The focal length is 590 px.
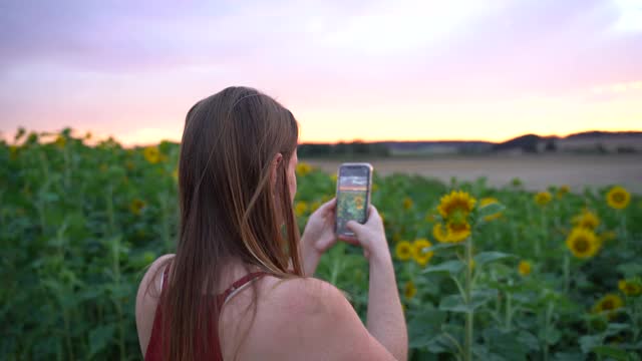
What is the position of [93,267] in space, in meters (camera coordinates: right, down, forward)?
(-1.23, 0.47, 3.19)

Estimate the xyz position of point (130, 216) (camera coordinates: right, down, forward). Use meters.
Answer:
(-1.37, 0.26, 4.22)

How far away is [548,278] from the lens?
346 cm

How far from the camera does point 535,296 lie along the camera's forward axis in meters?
2.80

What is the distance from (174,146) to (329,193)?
4.77 feet

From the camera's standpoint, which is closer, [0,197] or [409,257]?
[409,257]

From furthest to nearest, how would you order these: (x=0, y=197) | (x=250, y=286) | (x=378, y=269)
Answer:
(x=0, y=197) → (x=378, y=269) → (x=250, y=286)

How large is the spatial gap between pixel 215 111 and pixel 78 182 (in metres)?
3.65

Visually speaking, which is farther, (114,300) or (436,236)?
(114,300)

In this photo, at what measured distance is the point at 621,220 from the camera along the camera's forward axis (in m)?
4.66

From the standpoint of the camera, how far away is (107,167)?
477 cm

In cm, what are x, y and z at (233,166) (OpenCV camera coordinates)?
(-18, -3, 121)

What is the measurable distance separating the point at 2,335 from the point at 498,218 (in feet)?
11.6

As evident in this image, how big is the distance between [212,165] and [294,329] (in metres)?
0.37

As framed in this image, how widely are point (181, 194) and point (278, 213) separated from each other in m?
0.23

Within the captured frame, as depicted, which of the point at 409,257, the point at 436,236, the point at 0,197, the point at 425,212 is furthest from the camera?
the point at 425,212

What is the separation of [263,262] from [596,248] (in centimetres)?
282

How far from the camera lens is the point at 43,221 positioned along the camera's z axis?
3.59m

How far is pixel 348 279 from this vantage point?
3.21 metres

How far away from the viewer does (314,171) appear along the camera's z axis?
299 inches

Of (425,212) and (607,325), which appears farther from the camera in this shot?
(425,212)

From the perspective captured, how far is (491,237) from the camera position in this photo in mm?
4387

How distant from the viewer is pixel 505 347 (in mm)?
2268
